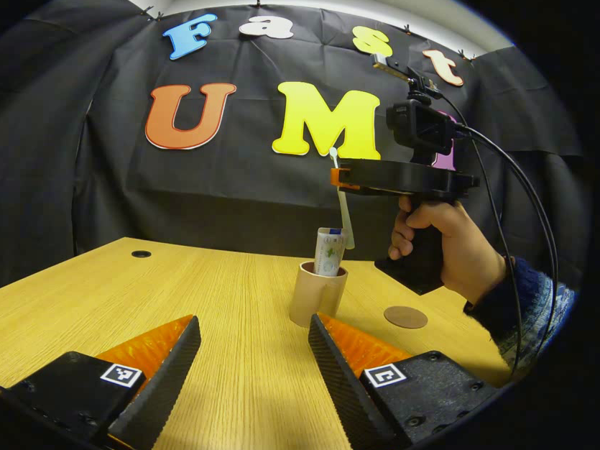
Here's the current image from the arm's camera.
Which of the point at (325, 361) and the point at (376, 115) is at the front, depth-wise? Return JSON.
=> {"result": "point at (325, 361)"}
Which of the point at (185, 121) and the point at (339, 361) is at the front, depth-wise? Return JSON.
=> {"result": "point at (339, 361)"}
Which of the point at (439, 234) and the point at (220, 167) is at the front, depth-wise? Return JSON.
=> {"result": "point at (439, 234)"}
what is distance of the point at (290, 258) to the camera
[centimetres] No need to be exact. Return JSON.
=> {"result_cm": 62}
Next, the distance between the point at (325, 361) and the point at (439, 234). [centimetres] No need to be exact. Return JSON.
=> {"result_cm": 16}
